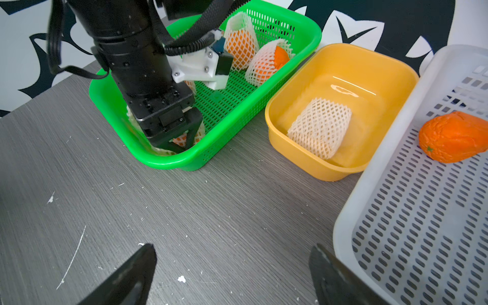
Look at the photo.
**If you stood in front of the camera looking at it, would the white perforated basket at x=410, y=229 be on your right?**
No

**Seen through the back of a slide of this image, which side holds the yellow tub at x=348, y=74, left or right?**
Left

